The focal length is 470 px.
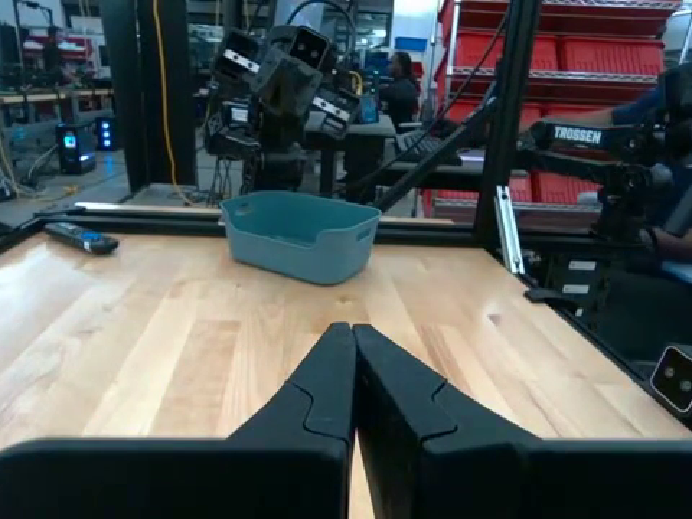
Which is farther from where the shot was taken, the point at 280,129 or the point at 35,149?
the point at 35,149

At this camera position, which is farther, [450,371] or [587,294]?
[587,294]

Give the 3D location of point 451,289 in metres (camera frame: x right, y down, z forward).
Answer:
(0.137, 0.039, 0.620)

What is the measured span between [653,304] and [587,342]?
494 mm

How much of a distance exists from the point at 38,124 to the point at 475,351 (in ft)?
17.43

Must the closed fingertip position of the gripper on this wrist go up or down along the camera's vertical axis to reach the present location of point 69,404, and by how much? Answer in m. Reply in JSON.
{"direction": "down", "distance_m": 0.092}

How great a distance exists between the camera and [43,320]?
46.1 centimetres

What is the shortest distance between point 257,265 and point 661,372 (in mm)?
460

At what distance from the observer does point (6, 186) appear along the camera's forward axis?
394.5 centimetres

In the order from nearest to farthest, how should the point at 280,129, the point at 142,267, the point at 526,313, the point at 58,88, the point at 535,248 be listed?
the point at 526,313 < the point at 142,267 < the point at 280,129 < the point at 535,248 < the point at 58,88

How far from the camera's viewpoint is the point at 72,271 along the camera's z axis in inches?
22.88

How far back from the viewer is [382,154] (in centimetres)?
119.2

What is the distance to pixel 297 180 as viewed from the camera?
2.459ft

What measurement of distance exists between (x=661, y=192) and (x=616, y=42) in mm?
2529

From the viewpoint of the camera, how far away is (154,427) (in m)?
0.33

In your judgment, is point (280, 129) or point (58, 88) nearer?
point (280, 129)

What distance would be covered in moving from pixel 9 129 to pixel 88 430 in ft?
16.70

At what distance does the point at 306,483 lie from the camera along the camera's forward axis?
3.5cm

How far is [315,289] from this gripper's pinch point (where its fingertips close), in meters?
0.48

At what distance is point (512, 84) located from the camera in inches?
29.23

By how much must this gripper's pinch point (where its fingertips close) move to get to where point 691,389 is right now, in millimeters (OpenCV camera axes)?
(275, 85, 282)

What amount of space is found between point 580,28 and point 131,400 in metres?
3.21

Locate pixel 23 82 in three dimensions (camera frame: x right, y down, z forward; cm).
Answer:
(-293.6, -161.1, 404.4)

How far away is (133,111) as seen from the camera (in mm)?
3812

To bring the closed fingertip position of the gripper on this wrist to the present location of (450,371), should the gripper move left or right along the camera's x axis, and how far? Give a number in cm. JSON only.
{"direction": "right", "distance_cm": 9.2}

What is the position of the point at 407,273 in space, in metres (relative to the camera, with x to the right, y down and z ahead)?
(0.084, 0.019, 0.661)

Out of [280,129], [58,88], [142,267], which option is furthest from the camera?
[58,88]
